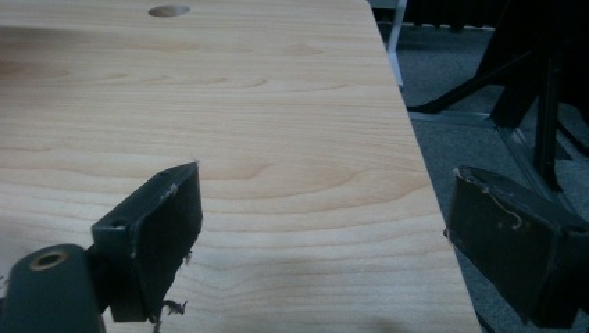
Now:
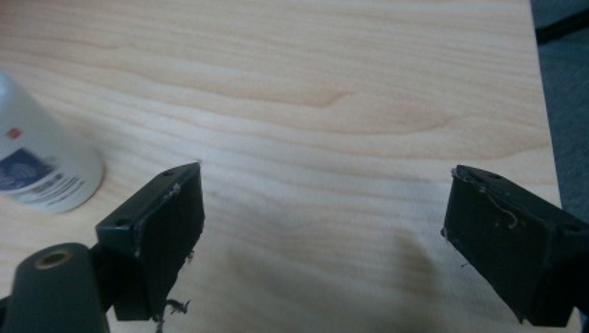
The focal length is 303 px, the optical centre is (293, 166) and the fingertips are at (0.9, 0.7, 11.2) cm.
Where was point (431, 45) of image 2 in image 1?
[331, 120]
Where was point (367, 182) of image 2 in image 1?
[293, 235]
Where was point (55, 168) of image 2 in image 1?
out of view
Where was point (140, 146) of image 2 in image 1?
[75, 237]
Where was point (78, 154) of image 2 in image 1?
[4, 252]
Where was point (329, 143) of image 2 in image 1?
[257, 208]
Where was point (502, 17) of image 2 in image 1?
[380, 96]
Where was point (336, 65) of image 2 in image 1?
[258, 144]
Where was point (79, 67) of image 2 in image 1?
[8, 171]
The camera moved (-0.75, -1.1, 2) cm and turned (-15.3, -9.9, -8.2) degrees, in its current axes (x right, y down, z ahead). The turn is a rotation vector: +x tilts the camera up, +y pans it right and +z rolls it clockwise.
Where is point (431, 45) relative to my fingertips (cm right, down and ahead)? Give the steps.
Same point in image 1: (331, 120)
Lens distortion: small
With the camera's turn undone = (331, 120) rotated by (15.3, 9.9, 8.2) degrees = (405, 39)
Parallax in x = 405 - 431 = -26 px
Pixels from centre = 405 - 293 = 112 px
Depth = (focal length * move right - pixels from centre * move ahead) / parallax = (303 * (-0.75) - 112 * 2) / (-26) = (-227.25 - 224) / (-26) = -451.25 / (-26) = 17.4 cm
Right of the camera = (x - centre x) * depth / focal length = (431 - 293) * 17.4 / 303 = 7.9 cm
Down from the camera = (y - centre y) * depth / focal length = (45 - 166) * 17.4 / 303 = -6.9 cm
Offset = (right, down, depth) - fingertips = (7.9, -6.9, 17.4) - (0.9, 0.7, 11.2) = (7.0, -7.6, 6.2) cm
If I closed now, would that point be between the fingertips? no
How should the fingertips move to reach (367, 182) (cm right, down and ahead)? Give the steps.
Same point in image 1: (293, 235)
Lens distortion: small
With the camera's turn undone = (293, 235) rotated by (15.3, 9.9, 8.2) degrees = (341, 156)
Parallax in x = 341 - 367 = -26 px
Pixels from centre = 341 - 293 = 48 px
Depth = (focal length * move right - pixels from centre * move ahead) / parallax = (303 * (-0.75) - 48 * 2) / (-26) = (-227.25 - 96) / (-26) = -323.25 / (-26) = 12.4 cm
Right of the camera = (x - centre x) * depth / focal length = (367 - 293) * 12.4 / 303 = 3.0 cm
Down from the camera = (y - centre y) * depth / focal length = (182 - 166) * 12.4 / 303 = 0.7 cm
Offset = (right, down, depth) - fingertips = (3.0, 0.7, 12.4) - (0.9, 0.7, 11.2) = (2.1, 0.0, 1.2) cm
If I closed now, would that point be between the fingertips? maybe
